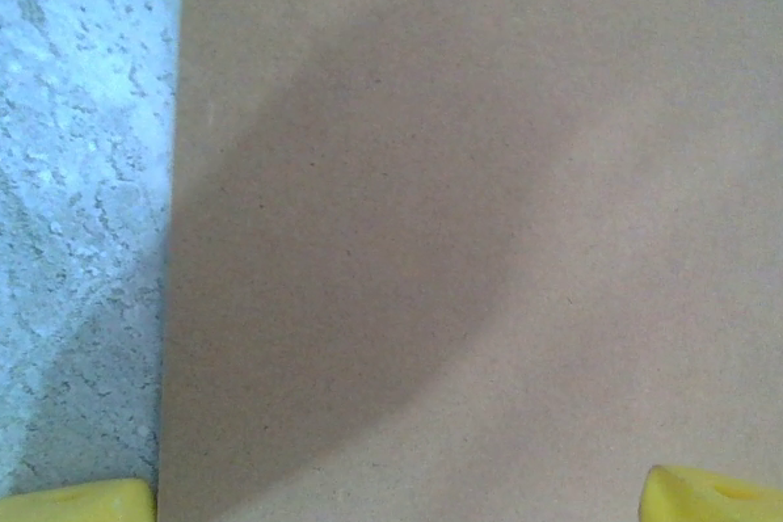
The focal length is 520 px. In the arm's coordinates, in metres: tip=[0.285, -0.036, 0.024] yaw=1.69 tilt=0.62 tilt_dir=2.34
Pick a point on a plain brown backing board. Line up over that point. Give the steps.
Plain brown backing board: pixel (485, 240)
Spot straight below the gripper: (370, 477)
Offset right in the image ~ 0.026 m
Offset up in the image ~ 0.046 m
Image right, in the arm's axes = (cos(yaw), sin(yaw)) = (cos(1.69), sin(1.69)) = (-0.119, 0.993)
Image up, in the arm's axes = (-sin(yaw), cos(yaw)) = (-0.993, -0.119)
Move = offset right * image right + offset up * image up = 0.026 * (-0.119, 0.993) + 0.046 * (-0.993, -0.119) = (-0.049, 0.020) m
New position = tip + move = (0.285, -0.036) + (-0.049, 0.020) = (0.236, -0.016) m
Distance to move = sqrt((-0.049)**2 + 0.020**2) = 0.053 m
Lined up before moving (within 0.02 m)? 0.053 >= 0.02, so no
